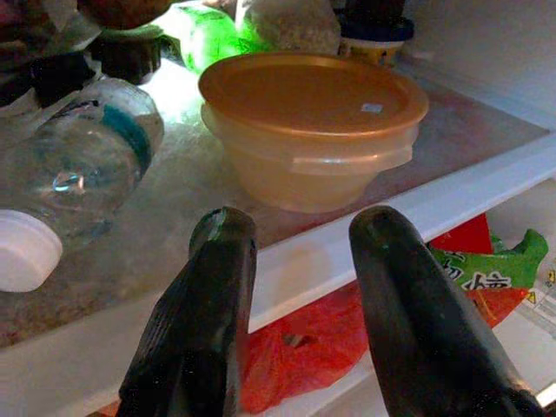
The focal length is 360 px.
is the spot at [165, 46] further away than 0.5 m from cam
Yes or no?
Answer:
No.
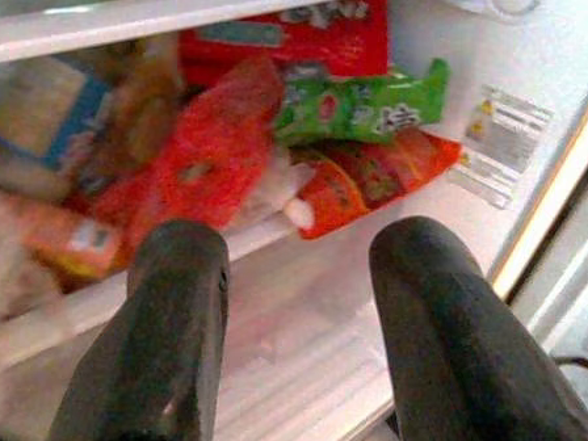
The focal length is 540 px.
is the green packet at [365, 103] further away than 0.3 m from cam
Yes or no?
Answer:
Yes.
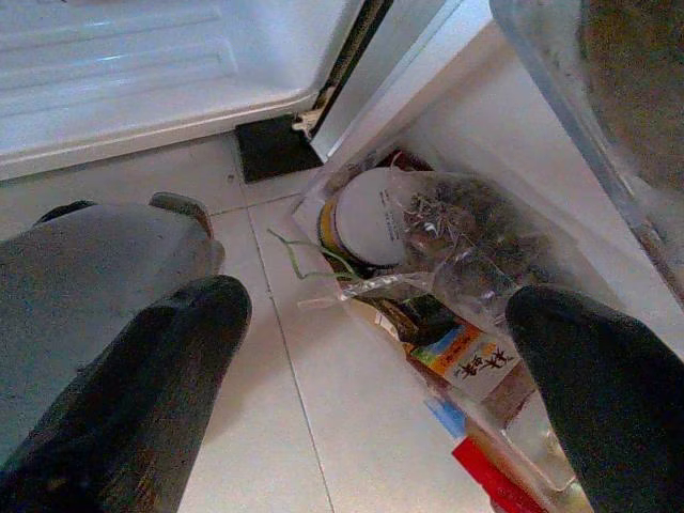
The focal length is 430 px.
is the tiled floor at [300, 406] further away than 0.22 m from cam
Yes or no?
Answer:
Yes.
